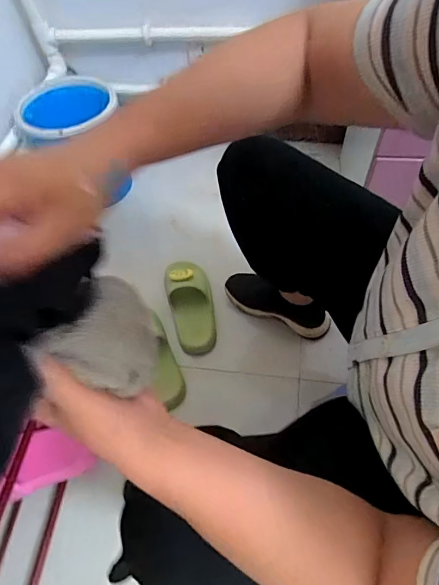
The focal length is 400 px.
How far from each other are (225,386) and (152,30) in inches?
34.48

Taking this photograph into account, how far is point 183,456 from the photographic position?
0.928 ft

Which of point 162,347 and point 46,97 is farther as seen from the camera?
point 46,97

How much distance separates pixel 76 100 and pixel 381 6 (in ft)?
3.111

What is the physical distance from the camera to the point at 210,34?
101.2 centimetres

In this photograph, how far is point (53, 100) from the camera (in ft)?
3.317

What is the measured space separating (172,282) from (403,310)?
2.235 ft

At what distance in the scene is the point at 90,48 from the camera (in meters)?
1.071

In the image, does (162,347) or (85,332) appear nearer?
(85,332)

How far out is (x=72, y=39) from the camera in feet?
3.467

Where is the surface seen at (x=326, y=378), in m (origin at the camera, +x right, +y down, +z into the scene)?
(0.223, 0.177, 0.827)

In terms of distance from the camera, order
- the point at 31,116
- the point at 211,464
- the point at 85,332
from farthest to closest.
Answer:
the point at 31,116
the point at 211,464
the point at 85,332

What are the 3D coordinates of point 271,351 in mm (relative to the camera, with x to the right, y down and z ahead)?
(115, 130, 885)

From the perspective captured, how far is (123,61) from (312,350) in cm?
94.1

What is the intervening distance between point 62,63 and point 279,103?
105.0cm

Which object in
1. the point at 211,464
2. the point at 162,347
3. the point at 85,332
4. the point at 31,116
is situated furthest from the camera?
the point at 31,116

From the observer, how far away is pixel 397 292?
27.3cm

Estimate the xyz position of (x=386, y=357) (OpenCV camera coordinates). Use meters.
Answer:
(0.121, 0.047, 0.286)

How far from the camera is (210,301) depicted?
89.5cm

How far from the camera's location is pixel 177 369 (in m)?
0.828

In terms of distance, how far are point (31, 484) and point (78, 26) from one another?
42.23 inches

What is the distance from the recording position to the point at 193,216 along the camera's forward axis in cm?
106.8

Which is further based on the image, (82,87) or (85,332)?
(82,87)
